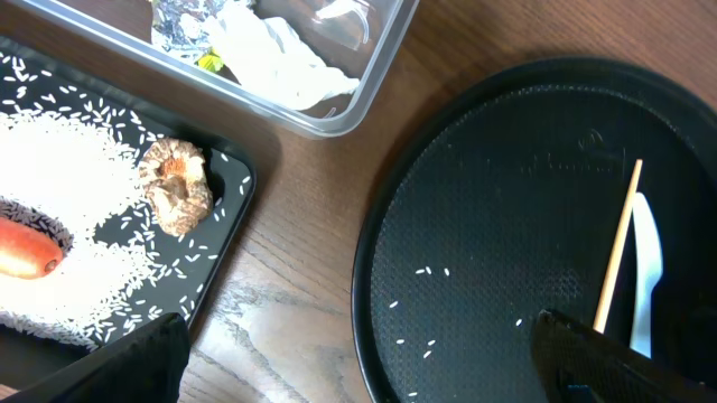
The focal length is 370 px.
Give me the side offset to the round black tray at (496,207), measured from the fingertips. I need it in centimeters. Return JSON. Use signs: + is right.
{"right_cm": 10.7}
Does the white tissue lie on the left-hand or right-hand side of the gripper? Return JSON.
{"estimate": "left"}
In order to align with the carrot, should the arm translate left or right? Return JSON.
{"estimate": "left"}
What forward advance puts the fingertips level with the round black tray at (496,207) in centimeters? Return JSON.
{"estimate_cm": 18.4}
